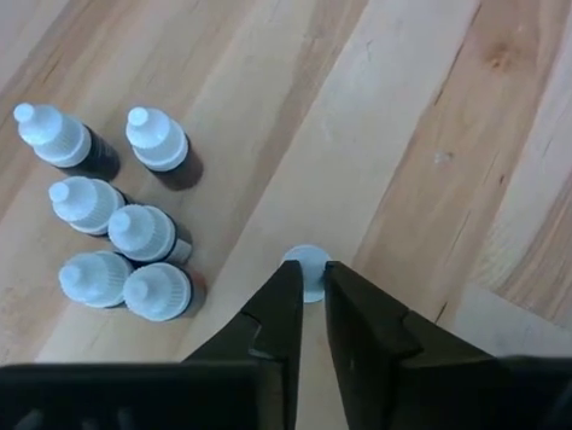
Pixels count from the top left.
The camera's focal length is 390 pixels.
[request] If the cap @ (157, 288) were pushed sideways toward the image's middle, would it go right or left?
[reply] right
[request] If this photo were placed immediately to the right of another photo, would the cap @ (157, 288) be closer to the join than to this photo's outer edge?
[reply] yes
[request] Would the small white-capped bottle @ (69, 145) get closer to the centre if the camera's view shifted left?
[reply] yes
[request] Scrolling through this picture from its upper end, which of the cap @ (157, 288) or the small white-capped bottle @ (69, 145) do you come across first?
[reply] the small white-capped bottle
